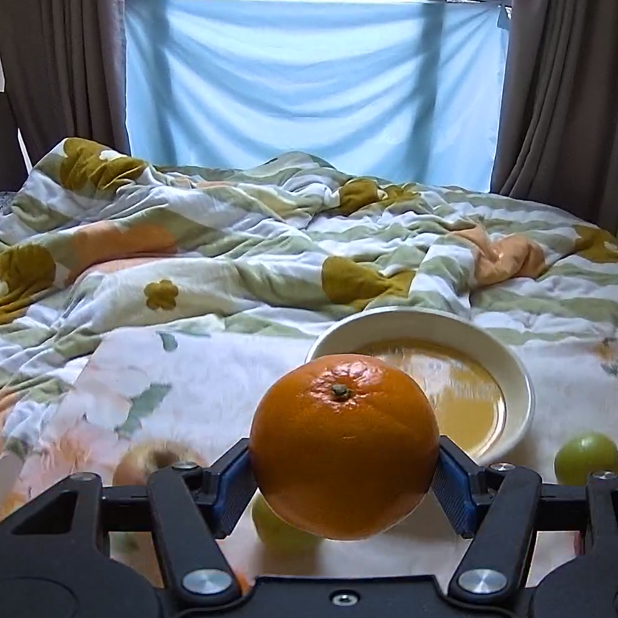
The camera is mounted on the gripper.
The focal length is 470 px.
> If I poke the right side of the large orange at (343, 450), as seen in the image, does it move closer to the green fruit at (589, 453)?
No.
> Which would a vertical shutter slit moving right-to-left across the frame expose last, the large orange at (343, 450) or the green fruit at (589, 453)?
The large orange.
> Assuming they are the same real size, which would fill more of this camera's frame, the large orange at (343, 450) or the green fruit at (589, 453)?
The large orange.
